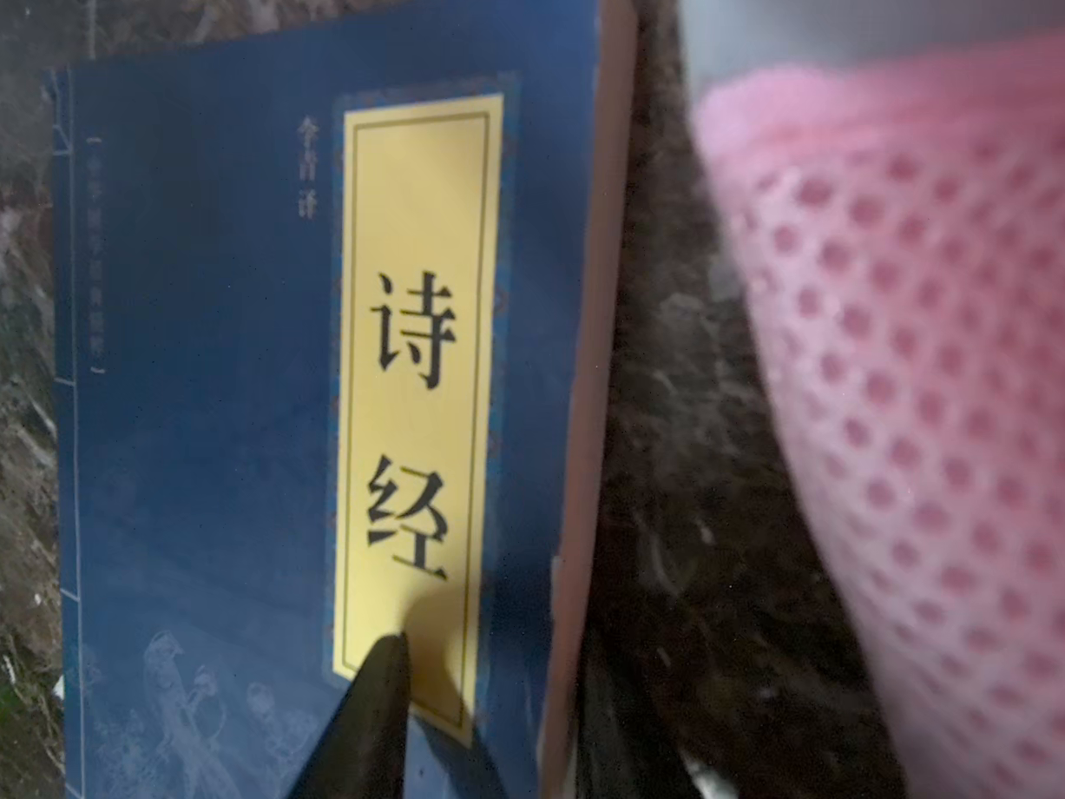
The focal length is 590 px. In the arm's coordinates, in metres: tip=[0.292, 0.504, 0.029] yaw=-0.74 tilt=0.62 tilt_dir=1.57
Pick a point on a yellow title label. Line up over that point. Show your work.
Yellow title label: at (415, 379)
Going straight down, the gripper lands at: (482, 666)
Gap right in the picture ≈ -0.008 m
Gap up in the picture ≈ 0.044 m
Picture right, in the arm's axes = (cos(yaw), sin(yaw)) = (cos(-0.74), sin(-0.74)) = (0.738, -0.674)
Picture up, in the arm's axes = (-sin(yaw), cos(yaw)) = (0.674, 0.738)
Move = gap right * picture right + gap up * picture up = -0.008 * (0.738, -0.674) + 0.044 * (0.674, 0.738) = (0.024, 0.038) m
New position = tip + move = (0.292, 0.504) + (0.024, 0.038) = (0.316, 0.542) m
Length of the move = sqrt(0.024^2 + 0.038^2) = 0.045 m
Already lined up (within 0.02 m)? 0.045 >= 0.02, so no
